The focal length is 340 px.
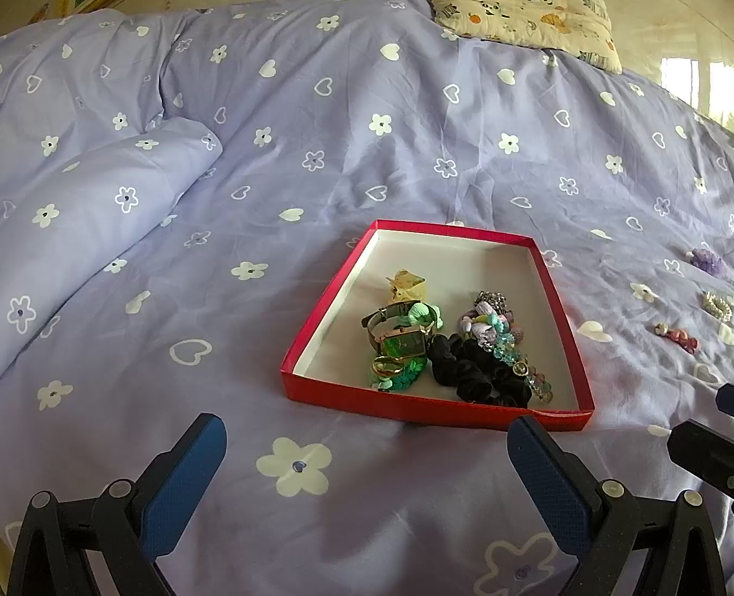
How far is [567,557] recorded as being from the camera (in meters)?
0.103

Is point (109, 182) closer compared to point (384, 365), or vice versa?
point (384, 365)

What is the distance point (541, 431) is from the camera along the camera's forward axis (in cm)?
8.9

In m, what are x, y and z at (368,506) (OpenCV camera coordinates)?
(0.001, 0.104, 0.145)

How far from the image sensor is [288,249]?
413 mm

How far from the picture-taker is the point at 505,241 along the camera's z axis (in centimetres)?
40.9

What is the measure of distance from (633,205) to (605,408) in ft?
1.818

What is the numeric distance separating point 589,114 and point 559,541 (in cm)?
75.4

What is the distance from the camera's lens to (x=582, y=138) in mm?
524

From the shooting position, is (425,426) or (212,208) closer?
(425,426)

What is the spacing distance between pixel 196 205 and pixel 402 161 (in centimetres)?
37.8

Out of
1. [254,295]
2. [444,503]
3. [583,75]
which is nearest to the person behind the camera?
[444,503]

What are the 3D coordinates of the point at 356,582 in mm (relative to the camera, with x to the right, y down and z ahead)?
(-5, 126, 110)

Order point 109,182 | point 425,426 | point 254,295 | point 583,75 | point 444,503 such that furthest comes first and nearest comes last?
point 583,75 > point 109,182 > point 254,295 > point 425,426 > point 444,503

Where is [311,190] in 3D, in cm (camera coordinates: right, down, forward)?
(-9.4, -18.3, 54.8)

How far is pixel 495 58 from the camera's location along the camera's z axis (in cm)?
51.1

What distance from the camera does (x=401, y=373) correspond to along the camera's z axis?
22.8 cm

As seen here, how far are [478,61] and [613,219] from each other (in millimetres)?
391

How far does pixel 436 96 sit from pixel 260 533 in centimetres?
64.7

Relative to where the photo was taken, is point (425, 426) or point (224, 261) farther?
point (224, 261)

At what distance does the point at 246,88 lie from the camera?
56.4cm

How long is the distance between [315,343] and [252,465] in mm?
117

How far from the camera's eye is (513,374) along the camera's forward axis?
217 mm
